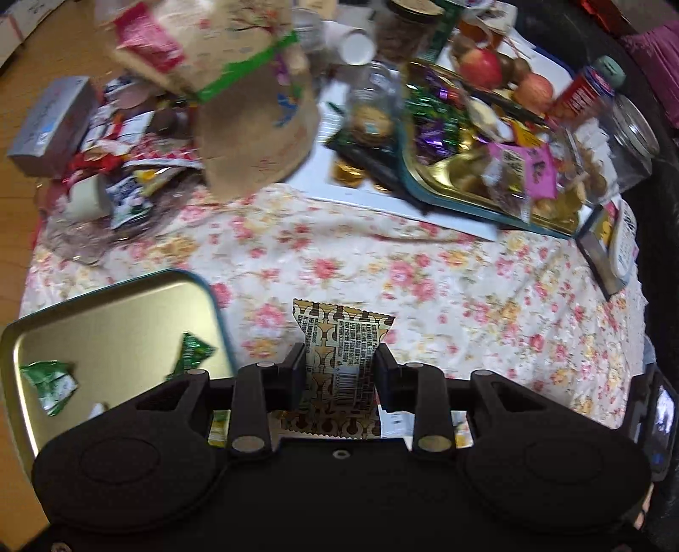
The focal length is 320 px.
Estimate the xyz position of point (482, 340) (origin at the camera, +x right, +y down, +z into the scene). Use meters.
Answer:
(0.159, 0.072, 0.332)

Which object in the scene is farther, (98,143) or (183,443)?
(98,143)

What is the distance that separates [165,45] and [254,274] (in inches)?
9.08

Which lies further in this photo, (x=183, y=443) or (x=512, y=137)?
(x=512, y=137)

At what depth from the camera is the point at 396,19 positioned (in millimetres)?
314

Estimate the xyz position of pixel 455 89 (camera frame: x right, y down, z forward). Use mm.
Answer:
(137, -229, 321)

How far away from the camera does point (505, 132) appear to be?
1.055ft

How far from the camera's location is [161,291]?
0.927 ft

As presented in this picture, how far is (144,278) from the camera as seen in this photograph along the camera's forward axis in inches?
10.12

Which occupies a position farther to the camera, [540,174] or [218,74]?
[540,174]

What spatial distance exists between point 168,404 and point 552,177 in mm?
451

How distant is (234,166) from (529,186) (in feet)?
1.095

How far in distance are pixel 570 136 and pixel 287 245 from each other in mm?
445

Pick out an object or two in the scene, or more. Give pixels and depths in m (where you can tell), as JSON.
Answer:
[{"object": "gold-and-brown patterned snack packet", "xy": [339, 340], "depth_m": 0.146}, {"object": "grey box", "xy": [51, 122]}, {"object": "brown paper bag", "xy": [254, 106], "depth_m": 0.254}]

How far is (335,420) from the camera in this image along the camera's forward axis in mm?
139

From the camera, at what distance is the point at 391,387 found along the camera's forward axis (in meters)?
0.102

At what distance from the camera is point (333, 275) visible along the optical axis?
32.1 cm

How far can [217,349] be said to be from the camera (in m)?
0.280
